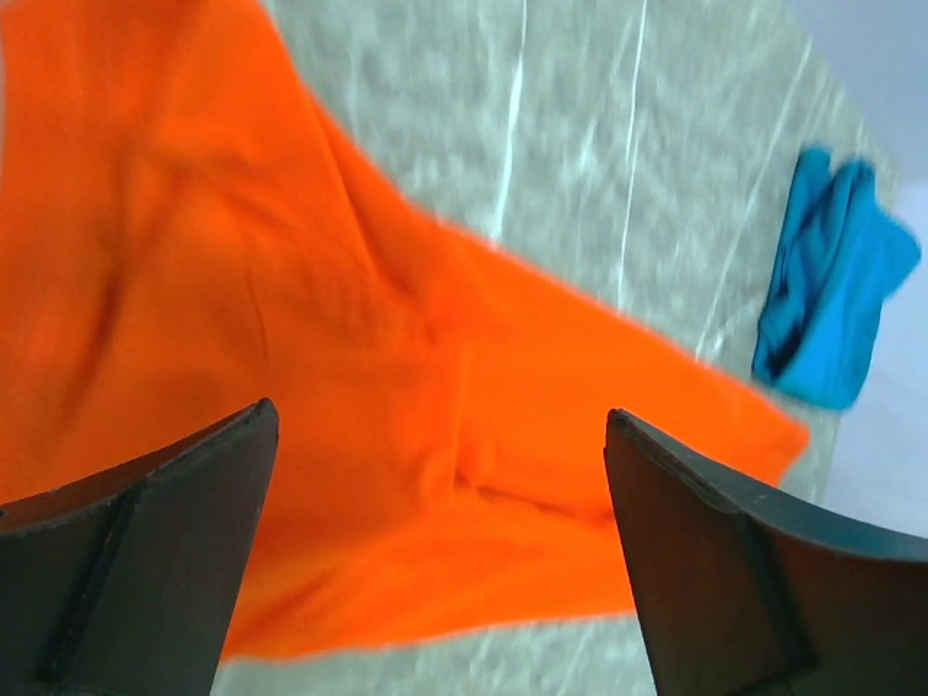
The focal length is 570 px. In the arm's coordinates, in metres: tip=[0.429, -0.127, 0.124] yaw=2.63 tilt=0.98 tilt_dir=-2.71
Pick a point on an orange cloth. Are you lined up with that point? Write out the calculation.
Orange cloth: at (208, 254)
Where the gripper would land if lowered straight down: (284, 367)
Error right in the image ≈ -0.028 m
Error up in the image ≈ 0.044 m
Image right, in the arm's axes = (cos(yaw), sin(yaw)) = (cos(2.63), sin(2.63)) = (-0.872, 0.490)
Image up, in the arm's axes = (-sin(yaw), cos(yaw)) = (-0.490, -0.872)
Move = error right × image right + error up × image up = -0.028 × (-0.872, 0.490) + 0.044 × (-0.490, -0.872) = (0.003, -0.052) m
Target = tip + move = (0.429, -0.127) + (0.003, -0.052) = (0.432, -0.179) m
Distance to move = √(0.003² + (-0.052)²) = 0.052 m
Lined up (within 0.02 m)? 0.052 ≥ 0.02, so no
